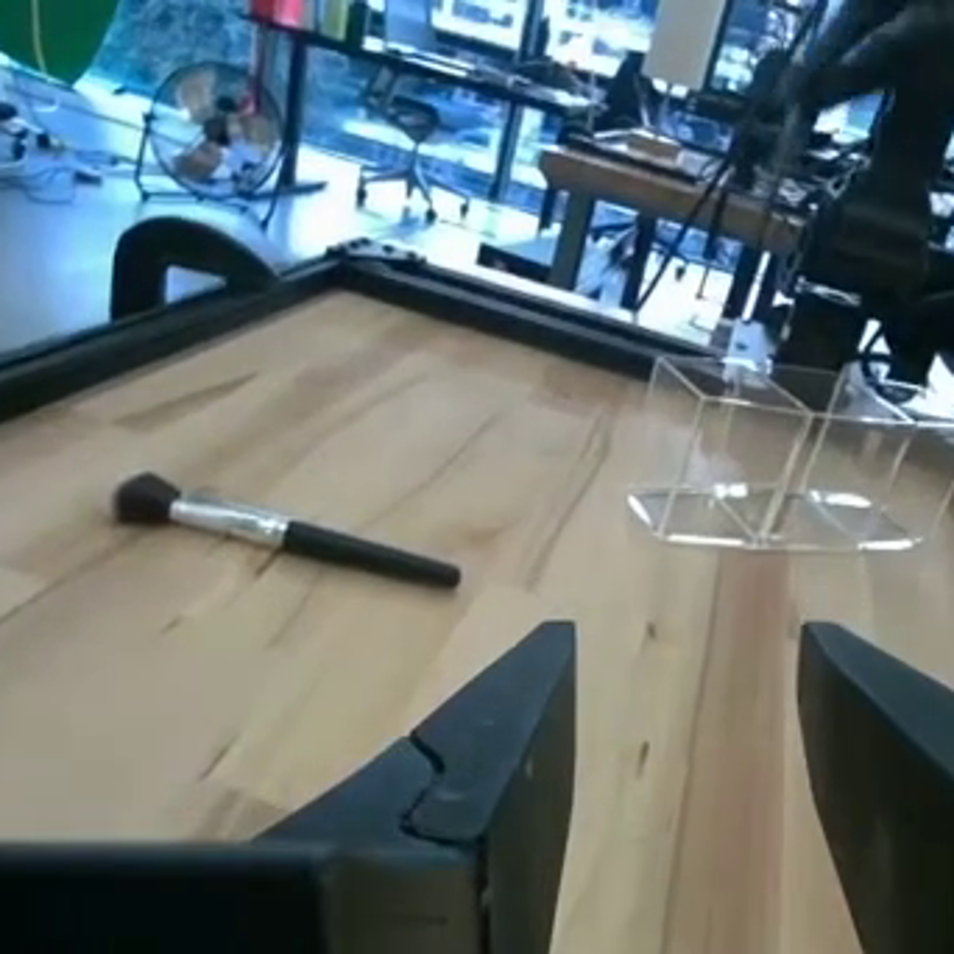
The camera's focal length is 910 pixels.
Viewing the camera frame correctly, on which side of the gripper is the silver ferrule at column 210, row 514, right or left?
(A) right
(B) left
(B) left
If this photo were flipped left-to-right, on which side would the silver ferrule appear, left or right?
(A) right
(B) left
(A) right
